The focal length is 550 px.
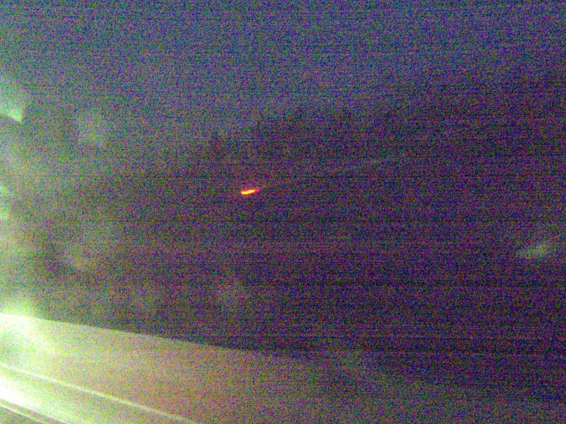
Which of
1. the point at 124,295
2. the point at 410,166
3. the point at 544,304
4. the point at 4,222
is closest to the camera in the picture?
the point at 544,304

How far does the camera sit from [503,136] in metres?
32.0

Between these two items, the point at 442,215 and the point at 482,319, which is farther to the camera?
the point at 442,215

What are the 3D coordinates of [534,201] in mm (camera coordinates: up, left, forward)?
(437, -11311, 25336)

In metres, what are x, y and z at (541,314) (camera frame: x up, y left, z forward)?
(-0.57, -1.45, 3.12)

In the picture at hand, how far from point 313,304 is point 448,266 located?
1029 mm

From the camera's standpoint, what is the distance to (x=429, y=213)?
93.4ft

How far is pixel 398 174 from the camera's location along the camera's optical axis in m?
36.2

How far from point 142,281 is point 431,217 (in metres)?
23.7

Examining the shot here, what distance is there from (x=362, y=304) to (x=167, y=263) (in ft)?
9.27

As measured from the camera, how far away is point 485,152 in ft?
103

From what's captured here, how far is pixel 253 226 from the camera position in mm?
5560

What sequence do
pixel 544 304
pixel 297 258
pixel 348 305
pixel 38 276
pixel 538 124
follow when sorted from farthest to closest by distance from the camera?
pixel 538 124
pixel 38 276
pixel 297 258
pixel 348 305
pixel 544 304

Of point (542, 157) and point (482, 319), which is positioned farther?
point (542, 157)

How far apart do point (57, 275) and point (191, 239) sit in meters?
2.27

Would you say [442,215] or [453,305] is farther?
[442,215]

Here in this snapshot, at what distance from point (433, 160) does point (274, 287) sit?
104ft

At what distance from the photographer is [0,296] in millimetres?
6816

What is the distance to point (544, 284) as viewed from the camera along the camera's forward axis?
3544mm

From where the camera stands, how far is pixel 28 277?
7413 millimetres

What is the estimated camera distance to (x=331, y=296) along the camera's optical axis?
13.8ft

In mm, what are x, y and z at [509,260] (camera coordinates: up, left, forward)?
(-347, -1614, 3980)

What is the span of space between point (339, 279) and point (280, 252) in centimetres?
104
